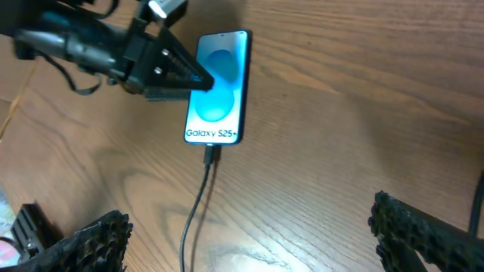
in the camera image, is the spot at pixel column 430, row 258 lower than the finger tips Yes.
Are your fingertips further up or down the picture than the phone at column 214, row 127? The fingertips are further down in the picture.
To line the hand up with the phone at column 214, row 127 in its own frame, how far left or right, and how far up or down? Move the gripper 33 millimetres left and 49 millimetres down.
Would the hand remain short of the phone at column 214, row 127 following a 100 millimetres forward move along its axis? Yes.
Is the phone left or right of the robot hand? Left, judging by the image.
